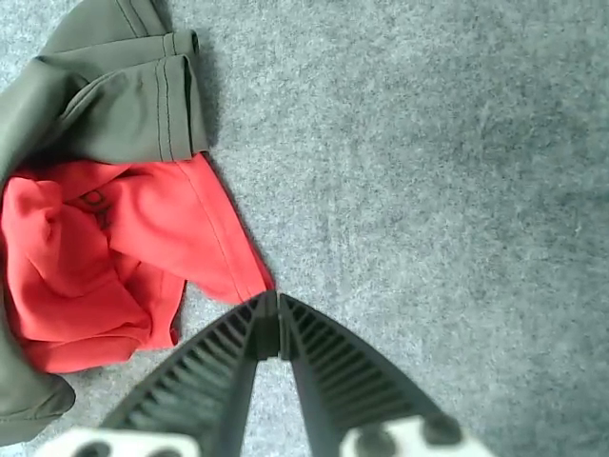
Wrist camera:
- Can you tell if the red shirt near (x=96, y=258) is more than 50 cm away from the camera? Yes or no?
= No
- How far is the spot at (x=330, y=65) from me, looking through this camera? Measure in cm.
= 26.2
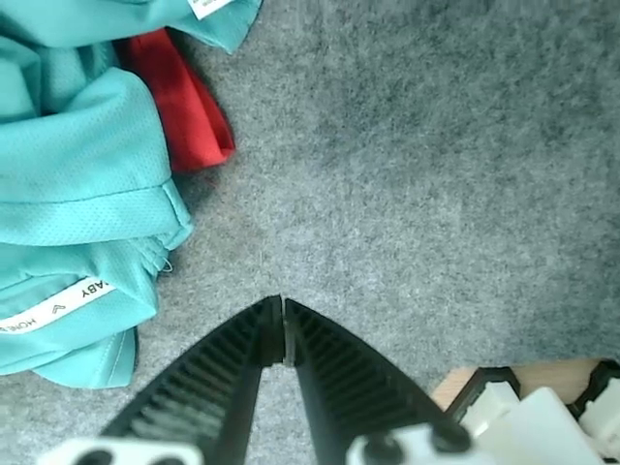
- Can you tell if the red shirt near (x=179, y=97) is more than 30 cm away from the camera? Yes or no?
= No
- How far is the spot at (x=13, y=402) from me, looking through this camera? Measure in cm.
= 22.9
